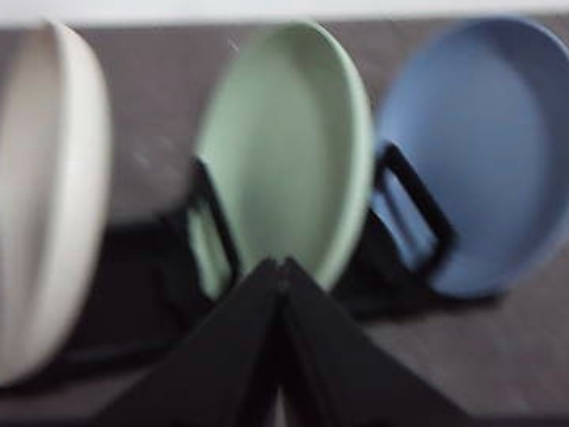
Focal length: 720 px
Which side of the image would the blue plate at pixel x=489, y=111 move toward on its way to the green plate at pixel x=285, y=151, the left or the right?
Options: left | right
left
Would the fingertips overshoot the blue plate at pixel x=489, y=111 if the gripper advanced 7.7 inches?
Options: No | Yes
No
